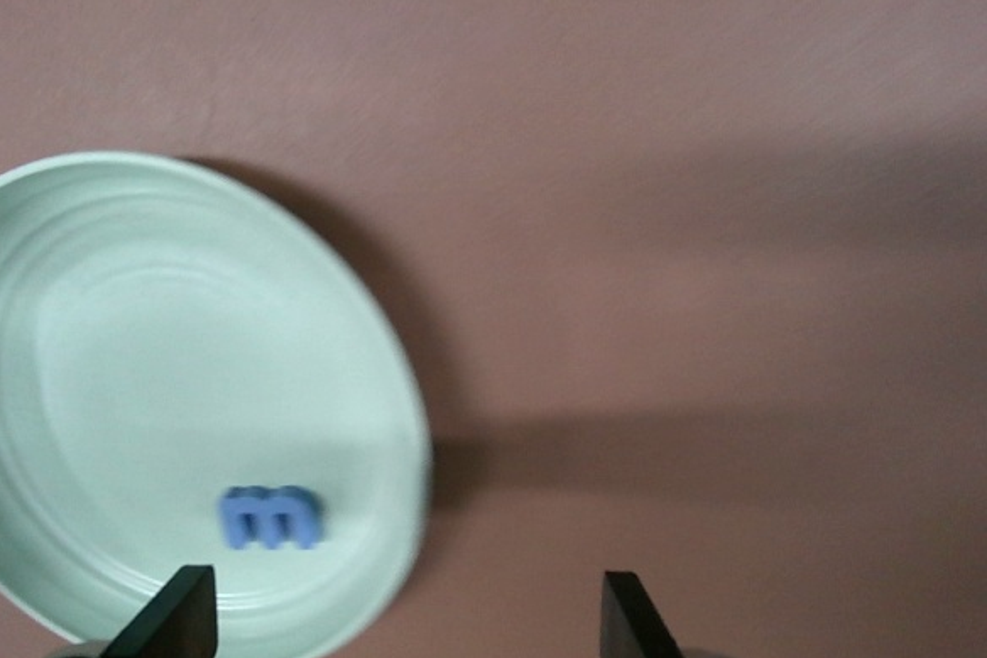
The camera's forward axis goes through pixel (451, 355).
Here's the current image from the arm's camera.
Q1. Estimate where the blue letter is relative to the camera in 3D, returning x, y, z in cm with axes x right, y up, z backward.
A1. -6.8, -6.1, -24.7

